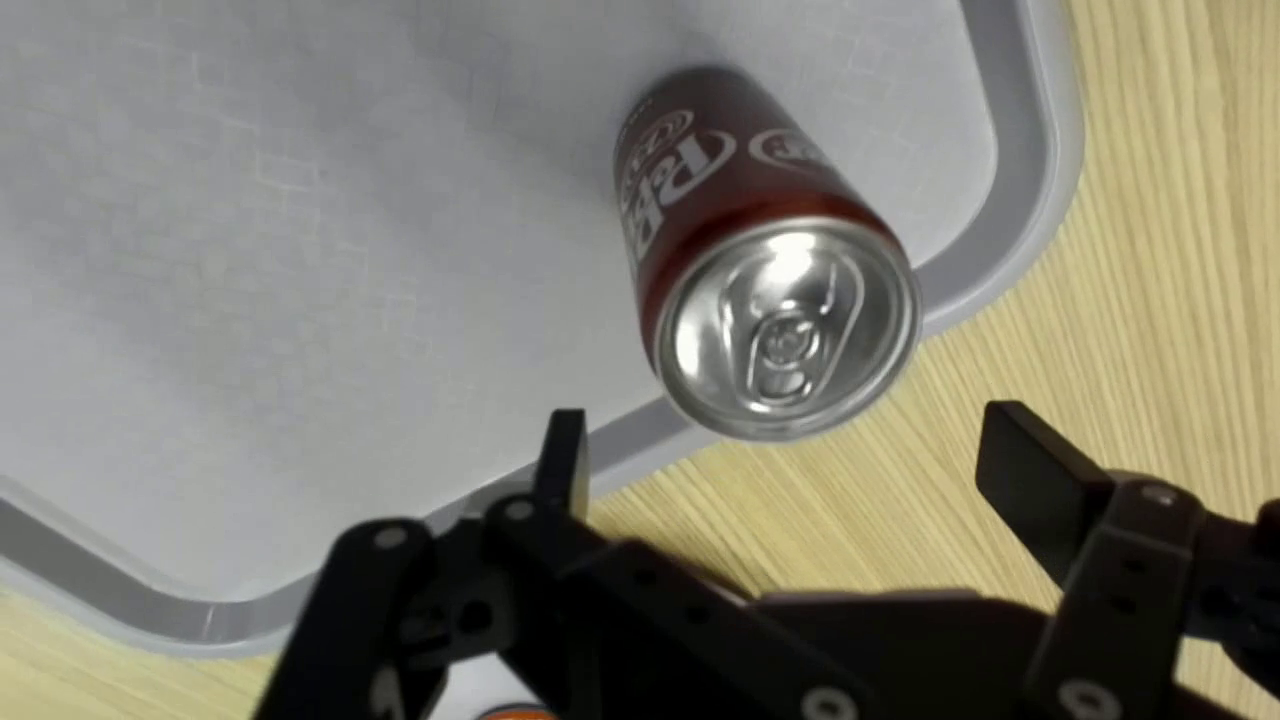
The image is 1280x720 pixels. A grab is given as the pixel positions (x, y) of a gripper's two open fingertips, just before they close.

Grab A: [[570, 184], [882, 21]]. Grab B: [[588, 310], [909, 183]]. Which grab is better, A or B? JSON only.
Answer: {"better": "B", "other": "slips"}

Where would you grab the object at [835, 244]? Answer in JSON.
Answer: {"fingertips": [[604, 345], [912, 190]]}

